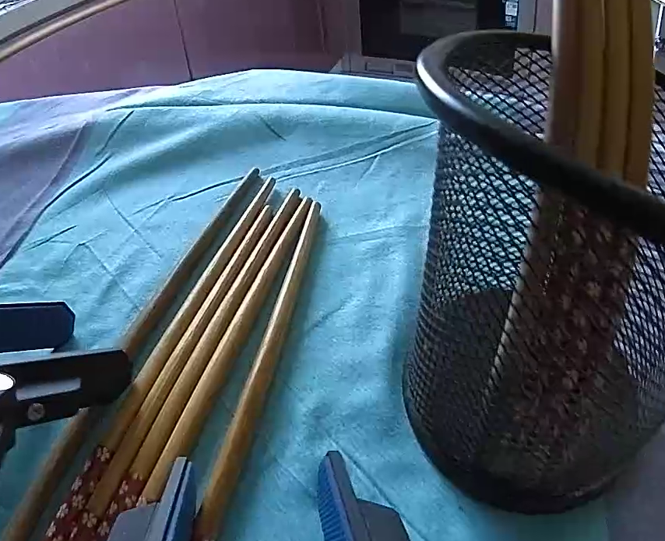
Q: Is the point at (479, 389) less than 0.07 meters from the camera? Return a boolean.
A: False
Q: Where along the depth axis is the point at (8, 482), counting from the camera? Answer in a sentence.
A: From the viewpoint of this photo, the point at (8, 482) is 0.11 meters away.
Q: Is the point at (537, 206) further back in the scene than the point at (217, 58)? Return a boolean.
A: False
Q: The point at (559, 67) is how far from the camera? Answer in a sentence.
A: In this image, the depth of the point at (559, 67) is roughly 0.10 meters.
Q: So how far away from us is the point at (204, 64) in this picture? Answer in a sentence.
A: The point at (204, 64) lies at roughly 1.13 meters from the camera.
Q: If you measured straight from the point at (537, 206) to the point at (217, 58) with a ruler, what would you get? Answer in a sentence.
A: The 3D distance between the point at (537, 206) and the point at (217, 58) comes to 1.29 meters.
